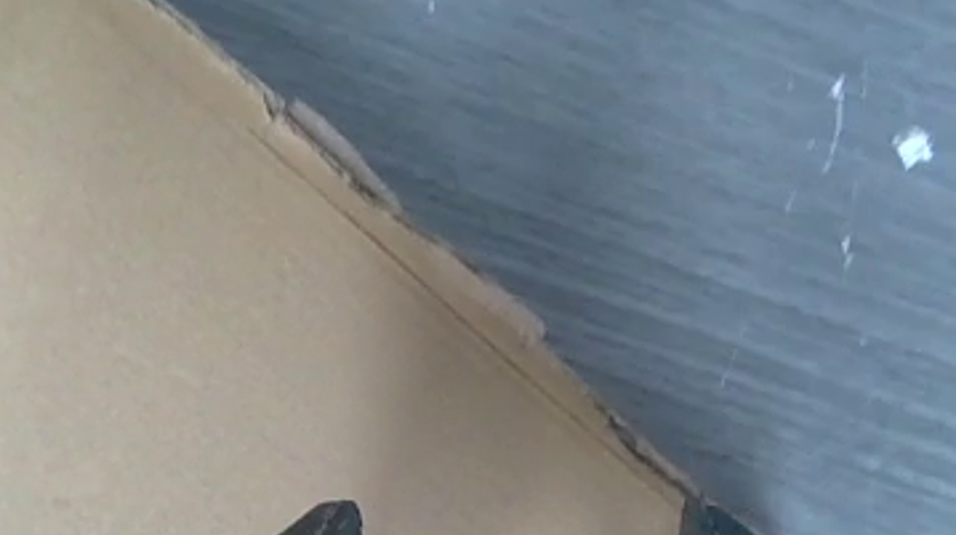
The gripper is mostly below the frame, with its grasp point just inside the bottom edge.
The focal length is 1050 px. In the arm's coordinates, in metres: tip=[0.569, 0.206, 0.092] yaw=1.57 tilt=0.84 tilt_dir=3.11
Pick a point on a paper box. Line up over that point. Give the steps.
Paper box: at (35, 408)
Going straight down, the gripper lands at: (507, 467)
Offset right in the image ~ -0.098 m
Offset up in the image ~ 0.012 m
Image right, in the arm's axes = (cos(yaw), sin(yaw)) = (cos(1.57), sin(1.57)) = (0.001, 1.000)
Image up, in the arm's axes = (-sin(yaw), cos(yaw)) = (-1.000, 0.001)
Move = offset right * image right + offset up * image up = -0.098 * (0.001, 1.000) + 0.012 * (-1.000, 0.001) = (-0.012, -0.098) m
Goal = tip + move = (0.569, 0.206) + (-0.012, -0.098) = (0.557, 0.108) m
Length of the move = sqrt((-0.012)**2 + (-0.098)**2) = 0.099 m
Lined up already (within 0.02 m)? 0.099 >= 0.02, so no
